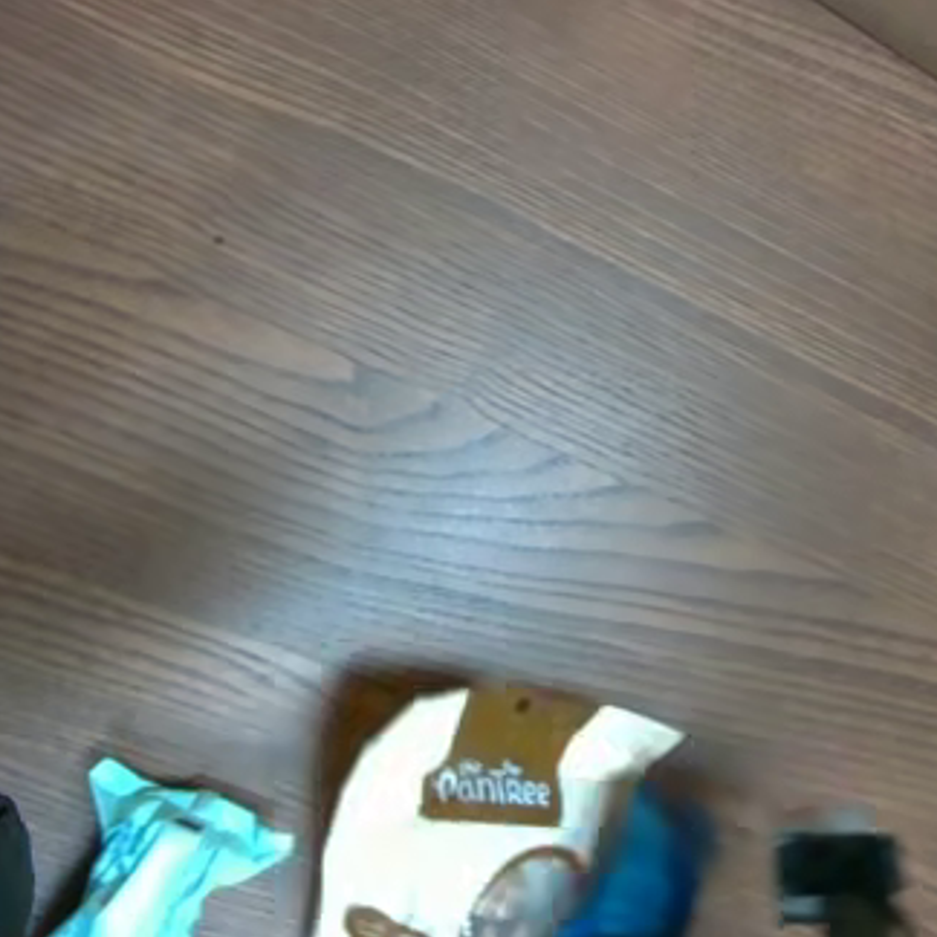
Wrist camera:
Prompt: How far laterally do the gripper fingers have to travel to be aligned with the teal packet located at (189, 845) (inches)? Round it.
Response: Left: 5 in

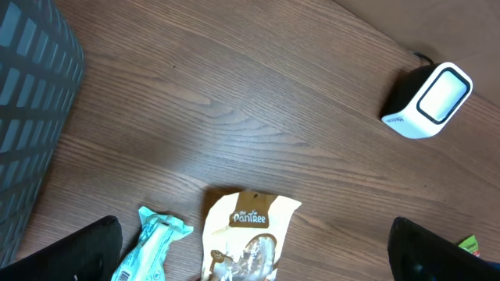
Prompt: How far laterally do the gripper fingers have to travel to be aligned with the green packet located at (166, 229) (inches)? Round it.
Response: Left: 5 in

